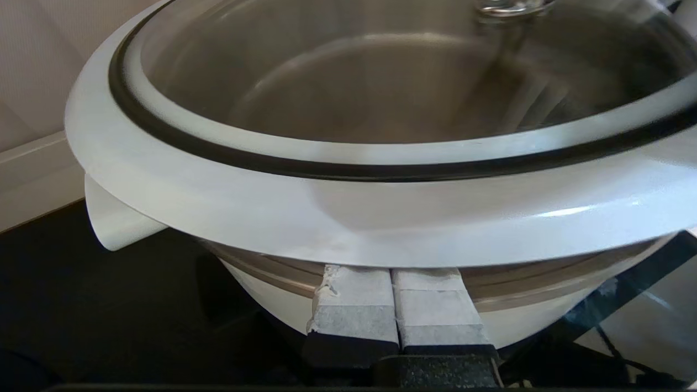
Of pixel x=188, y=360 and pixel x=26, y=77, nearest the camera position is pixel x=188, y=360.
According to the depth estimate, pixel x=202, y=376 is 22.2 centimetres from the camera.
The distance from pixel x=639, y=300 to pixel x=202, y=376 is 28.5 centimetres.
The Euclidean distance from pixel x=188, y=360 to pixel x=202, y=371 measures 1.3 centimetres.
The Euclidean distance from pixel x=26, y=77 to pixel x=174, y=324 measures 26.2 centimetres.
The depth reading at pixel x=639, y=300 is 22.9 centimetres.
